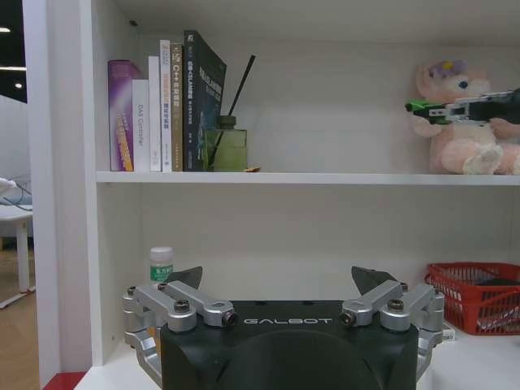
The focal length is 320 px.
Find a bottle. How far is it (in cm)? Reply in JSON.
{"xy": [161, 255], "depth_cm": 58.1}
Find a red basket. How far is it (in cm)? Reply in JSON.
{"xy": [477, 309], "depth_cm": 66.6}
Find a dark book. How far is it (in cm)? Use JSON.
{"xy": [205, 68], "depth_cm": 63.5}
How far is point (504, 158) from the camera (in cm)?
65.7
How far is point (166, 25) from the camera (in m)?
0.705
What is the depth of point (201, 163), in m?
0.647
